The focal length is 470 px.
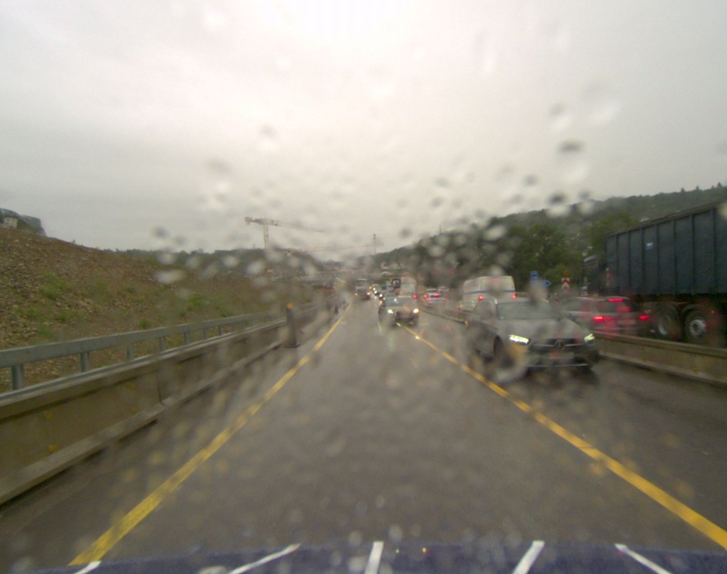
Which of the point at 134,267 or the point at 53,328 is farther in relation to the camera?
the point at 134,267

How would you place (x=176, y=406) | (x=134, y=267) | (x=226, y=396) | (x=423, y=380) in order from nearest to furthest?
(x=176, y=406), (x=226, y=396), (x=423, y=380), (x=134, y=267)

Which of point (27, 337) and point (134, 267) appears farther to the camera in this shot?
point (134, 267)

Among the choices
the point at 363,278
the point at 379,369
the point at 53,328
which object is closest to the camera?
the point at 379,369

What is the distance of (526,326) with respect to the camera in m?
9.79

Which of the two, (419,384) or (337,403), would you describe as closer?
(337,403)

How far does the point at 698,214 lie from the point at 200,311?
74.1 feet

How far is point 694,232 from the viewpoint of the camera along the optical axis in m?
12.7

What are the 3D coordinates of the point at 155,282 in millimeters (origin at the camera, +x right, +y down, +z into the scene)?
(-11855, -220, 27587)

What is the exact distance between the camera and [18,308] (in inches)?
530

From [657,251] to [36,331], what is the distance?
17305 mm

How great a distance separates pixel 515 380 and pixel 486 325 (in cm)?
205

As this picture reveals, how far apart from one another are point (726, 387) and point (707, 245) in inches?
264

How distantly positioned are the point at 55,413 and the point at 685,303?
1576 cm

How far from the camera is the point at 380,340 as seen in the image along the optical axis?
57.8ft

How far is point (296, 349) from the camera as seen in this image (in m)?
15.7

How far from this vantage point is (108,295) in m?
19.8

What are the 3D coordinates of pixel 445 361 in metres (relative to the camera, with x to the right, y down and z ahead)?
(2.09, 1.88, 11.68)

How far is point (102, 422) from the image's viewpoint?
5262mm

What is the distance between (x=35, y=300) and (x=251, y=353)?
760 cm

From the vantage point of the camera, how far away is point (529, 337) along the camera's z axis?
31.4 feet

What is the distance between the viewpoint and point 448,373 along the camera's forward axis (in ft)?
32.6

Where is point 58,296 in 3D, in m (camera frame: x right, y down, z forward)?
(-9.89, 0.34, 15.80)
